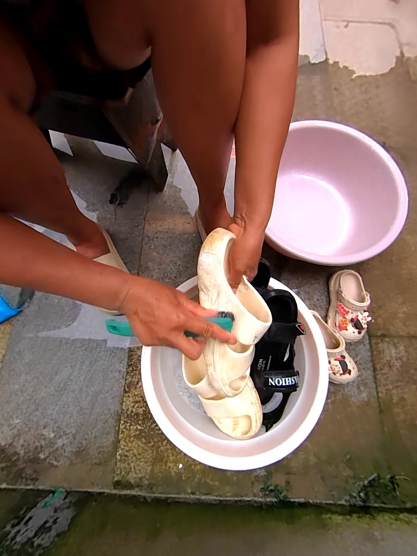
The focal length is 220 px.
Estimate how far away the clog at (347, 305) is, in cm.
53.1
